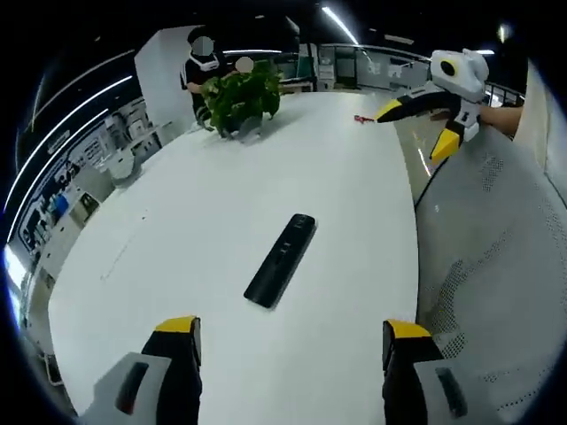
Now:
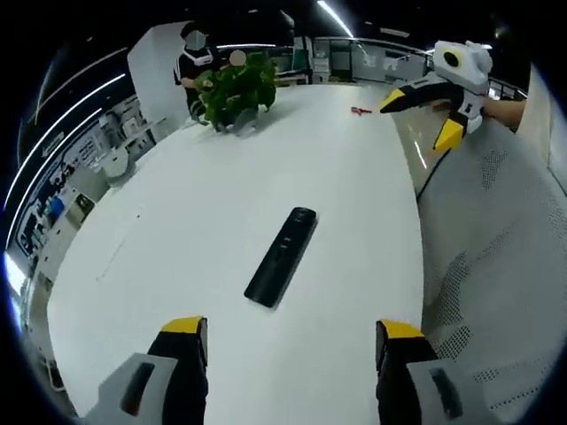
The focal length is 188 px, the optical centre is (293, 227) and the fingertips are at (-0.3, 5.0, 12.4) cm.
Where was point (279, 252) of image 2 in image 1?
[279, 256]
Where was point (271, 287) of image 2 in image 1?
[270, 288]
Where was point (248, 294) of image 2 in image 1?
[248, 295]
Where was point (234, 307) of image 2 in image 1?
[234, 308]
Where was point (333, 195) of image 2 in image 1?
[333, 201]
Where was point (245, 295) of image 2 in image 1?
[245, 296]
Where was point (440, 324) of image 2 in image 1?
[436, 331]
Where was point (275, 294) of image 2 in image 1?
[274, 295]
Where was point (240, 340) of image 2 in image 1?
[239, 339]
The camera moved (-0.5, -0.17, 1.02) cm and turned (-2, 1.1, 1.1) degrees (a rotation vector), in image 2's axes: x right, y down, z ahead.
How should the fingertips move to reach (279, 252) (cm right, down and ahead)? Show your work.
Match in image 1: (279, 256)
Lens distortion: small
Corrected for the turn = (279, 256) rotated by (2, -1.1, -1.1) degrees = (276, 250)
Shift in x = 276 - 279 = -3 px, too small to triangulate
Depth ≈ 23.6 cm
Right of the camera = (x - centre x) × depth / focal length = (279 - 293) × 23.6 / 188 = -1.8 cm
Down from the camera = (y - centre y) × depth / focal length = (252 - 227) × 23.6 / 188 = 3.1 cm
From the fingertips = (right, down, depth) - fingertips = (-1.8, 3.1, 23.6) - (-0.3, 5.0, 12.4) = (-1.5, -1.9, 11.2) cm
Between the fingers? no
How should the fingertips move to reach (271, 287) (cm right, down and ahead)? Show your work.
Match in image 1: (270, 288)
Lens distortion: small
Corrected for the turn = (270, 288) rotated by (2, -1.1, -1.1) degrees = (268, 281)
Shift in y = 281 - 287 = -6 px, too small to triangulate
Depth ≈ 20.8 cm
Right of the camera ≈ -2.5 cm
Down from the camera ≈ 6.9 cm
From the fingertips = (right, down, depth) - fingertips = (-2.5, 6.9, 20.8) - (-0.3, 5.0, 12.4) = (-2.2, 1.9, 8.4) cm
Between the fingers? no
